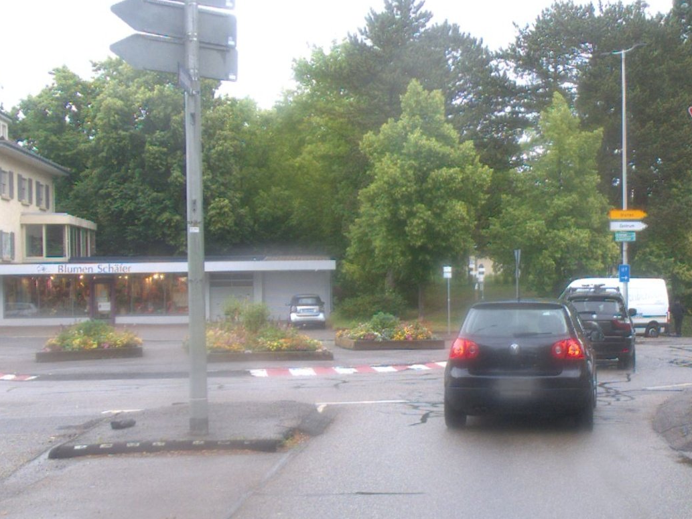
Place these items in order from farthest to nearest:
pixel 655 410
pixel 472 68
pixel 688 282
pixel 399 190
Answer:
pixel 472 68
pixel 688 282
pixel 399 190
pixel 655 410

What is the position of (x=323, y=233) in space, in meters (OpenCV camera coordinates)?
(-1.53, -1.69, 74.60)

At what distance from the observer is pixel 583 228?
50182 mm

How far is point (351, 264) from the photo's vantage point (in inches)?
2477

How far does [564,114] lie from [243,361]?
32.4 m

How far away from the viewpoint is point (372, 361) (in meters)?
23.9

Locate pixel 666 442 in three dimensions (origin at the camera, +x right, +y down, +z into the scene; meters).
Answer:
(3.30, 1.80, 10.87)

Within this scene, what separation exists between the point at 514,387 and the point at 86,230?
59.5 meters

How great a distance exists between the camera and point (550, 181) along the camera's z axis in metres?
51.6

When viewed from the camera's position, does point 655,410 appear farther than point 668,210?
No

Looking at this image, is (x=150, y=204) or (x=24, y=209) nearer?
(x=24, y=209)

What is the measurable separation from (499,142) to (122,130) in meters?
23.7

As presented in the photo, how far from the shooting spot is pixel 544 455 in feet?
33.5

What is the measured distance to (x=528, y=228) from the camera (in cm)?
5025

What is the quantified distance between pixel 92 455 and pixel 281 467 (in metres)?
2.17

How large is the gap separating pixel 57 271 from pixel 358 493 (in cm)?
4976

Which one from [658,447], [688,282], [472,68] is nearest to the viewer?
[658,447]

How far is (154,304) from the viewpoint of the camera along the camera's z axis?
58.5 metres

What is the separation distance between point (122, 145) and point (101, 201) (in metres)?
4.05

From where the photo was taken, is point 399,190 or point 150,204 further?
point 150,204

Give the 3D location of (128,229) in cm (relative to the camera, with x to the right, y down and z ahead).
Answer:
(-1408, -184, 7241)

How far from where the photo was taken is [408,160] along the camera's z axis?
158 feet

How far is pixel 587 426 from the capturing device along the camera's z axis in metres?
11.6
